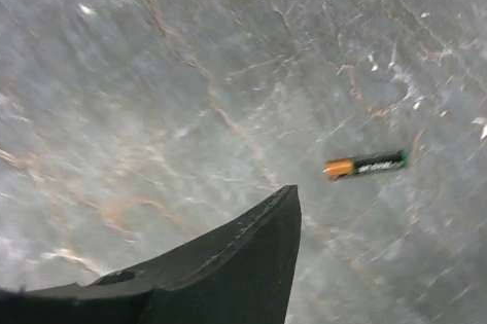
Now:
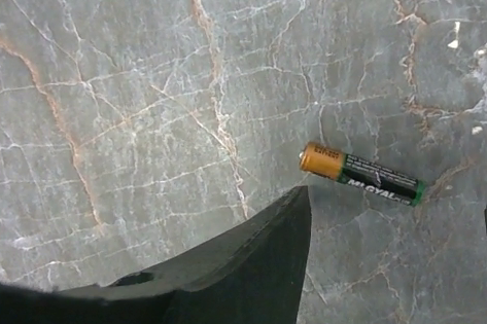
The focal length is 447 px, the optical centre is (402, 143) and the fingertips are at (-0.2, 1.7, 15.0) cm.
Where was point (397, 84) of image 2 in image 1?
[357, 105]
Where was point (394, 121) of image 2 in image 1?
[368, 126]
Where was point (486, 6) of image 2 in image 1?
[379, 39]
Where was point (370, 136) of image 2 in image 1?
[358, 141]
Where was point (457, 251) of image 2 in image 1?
[452, 183]
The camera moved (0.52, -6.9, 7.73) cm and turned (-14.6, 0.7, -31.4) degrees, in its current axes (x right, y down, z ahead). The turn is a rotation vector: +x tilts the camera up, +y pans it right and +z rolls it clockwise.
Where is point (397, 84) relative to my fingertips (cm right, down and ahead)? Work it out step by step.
In image 1: (357, 105)
Lens distortion: small
Without the rotation = (357, 105) rotated by (14.6, -0.7, 31.4) degrees = (409, -30)
Shift in y = -30 - 84 = -114 px
Pixels from centre = -30 - 143 = -173 px
Depth = (focal length × move down - pixels from centre × move ahead) / shift = (447 × (-6.9) - (-173) × 7.73) / (-114) = (-3084.3 - (-1337.29)) / (-114) = -1747.01 / (-114) = 15.3 cm
Right of the camera = (x - centre x) × depth / focal length = (397 - 402) × 15.3 / 447 = -0.2 cm
Down from the camera = (y - centre y) × depth / focal length = (84 - 143) × 15.3 / 447 = -2.0 cm
From the fingertips = (right, down, depth) - fingertips = (-0.2, -2.0, 15.3) - (-0.2, 1.7, 15.0) = (0.0, -3.7, 0.3) cm
If I closed now, would that point be between the fingertips? no
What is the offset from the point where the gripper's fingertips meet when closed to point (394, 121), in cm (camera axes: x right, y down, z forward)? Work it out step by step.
In image 1: (368, 126)
Lens distortion: small
Without the rotation = (368, 126) rotated by (14.6, -0.7, 31.4) degrees = (407, -4)
Shift in y = -4 - 121 = -125 px
Pixels from centre = -4 - 143 = -147 px
Depth = (focal length × move down - pixels from centre × move ahead) / shift = (447 × (-6.9) - (-147) × 7.73) / (-125) = (-3084.3 - (-1136.31)) / (-125) = -1947.99 / (-125) = 15.6 cm
Right of the camera = (x - centre x) × depth / focal length = (394 - 402) × 15.6 / 447 = -0.3 cm
Down from the camera = (y - centre y) × depth / focal length = (121 - 143) × 15.6 / 447 = -0.8 cm
From the fingertips = (right, down, depth) - fingertips = (-0.3, -0.8, 15.6) - (-0.2, 1.7, 15.0) = (-0.1, -2.5, 0.6) cm
If I closed now, would that point be between the fingertips? no
